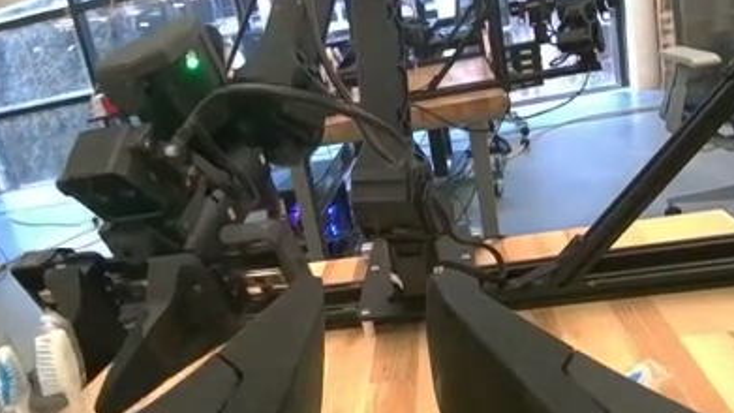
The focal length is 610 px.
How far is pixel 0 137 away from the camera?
483.7cm

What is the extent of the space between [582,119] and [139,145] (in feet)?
14.415

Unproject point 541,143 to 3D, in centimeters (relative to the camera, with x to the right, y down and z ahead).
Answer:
(116.8, -42.8, 417.3)

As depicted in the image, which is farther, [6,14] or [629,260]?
[6,14]

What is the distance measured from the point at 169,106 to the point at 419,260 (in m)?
0.348

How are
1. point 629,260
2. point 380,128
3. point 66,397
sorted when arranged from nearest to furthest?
point 66,397, point 380,128, point 629,260

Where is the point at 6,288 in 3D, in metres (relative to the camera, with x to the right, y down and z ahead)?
(-2.184, 0.496, 3.537)

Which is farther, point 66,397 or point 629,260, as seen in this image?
point 629,260

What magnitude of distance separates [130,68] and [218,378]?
0.305 m

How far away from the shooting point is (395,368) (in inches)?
22.21

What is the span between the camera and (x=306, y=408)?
0.249ft

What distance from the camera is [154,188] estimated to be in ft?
1.012

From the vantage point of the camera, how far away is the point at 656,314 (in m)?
0.571

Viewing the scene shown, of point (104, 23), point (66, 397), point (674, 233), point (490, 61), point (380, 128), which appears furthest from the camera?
point (104, 23)

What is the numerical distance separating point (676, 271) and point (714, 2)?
2.466 metres

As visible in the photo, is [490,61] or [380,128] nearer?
[380,128]

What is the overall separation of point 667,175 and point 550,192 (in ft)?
9.191

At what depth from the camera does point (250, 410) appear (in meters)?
0.061

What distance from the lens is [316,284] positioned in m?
0.104

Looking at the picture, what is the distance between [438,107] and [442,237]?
3.864 ft

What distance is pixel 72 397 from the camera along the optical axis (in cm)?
28.5

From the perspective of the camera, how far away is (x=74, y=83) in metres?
4.688

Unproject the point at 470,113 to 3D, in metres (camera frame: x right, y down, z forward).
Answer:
(0.299, -0.274, 1.802)
